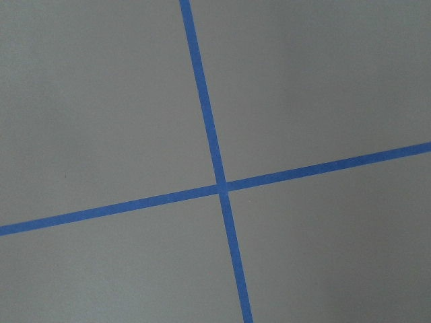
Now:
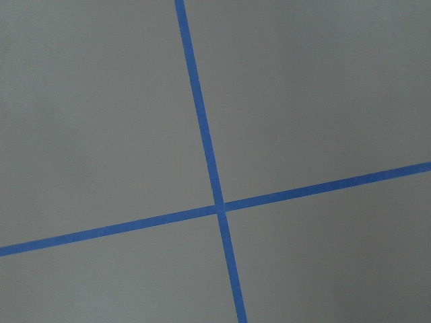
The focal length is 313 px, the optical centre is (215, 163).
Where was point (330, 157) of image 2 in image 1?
[338, 134]
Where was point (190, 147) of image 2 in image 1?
[191, 123]
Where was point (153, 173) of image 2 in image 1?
[151, 150]
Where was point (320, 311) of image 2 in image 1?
[325, 293]
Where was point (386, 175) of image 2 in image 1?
[397, 154]
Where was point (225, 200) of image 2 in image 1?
[227, 180]
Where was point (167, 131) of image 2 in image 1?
[166, 106]
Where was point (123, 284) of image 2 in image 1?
[121, 265]
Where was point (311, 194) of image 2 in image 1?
[318, 173]
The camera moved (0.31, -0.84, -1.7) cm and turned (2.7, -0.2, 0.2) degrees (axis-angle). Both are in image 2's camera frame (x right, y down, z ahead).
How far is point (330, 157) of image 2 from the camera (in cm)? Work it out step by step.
Same point in image 1: (338, 134)
Lens distortion: small
Without the rotation = (338, 134) rotated by (-2.7, 0.2, -0.2) degrees = (339, 148)
Parallax in x = 339 − 330 = 9 px, too small to triangulate
Depth by eye ≈ 34.1 cm
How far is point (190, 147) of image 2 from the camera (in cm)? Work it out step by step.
Same point in image 1: (191, 123)
Lens distortion: small
Without the rotation = (191, 123) rotated by (-2.7, 0.2, -0.2) degrees = (192, 138)
Parallax in y = 138 − 147 = -9 px, too small to triangulate
Depth by eye ≈ 34.1 cm
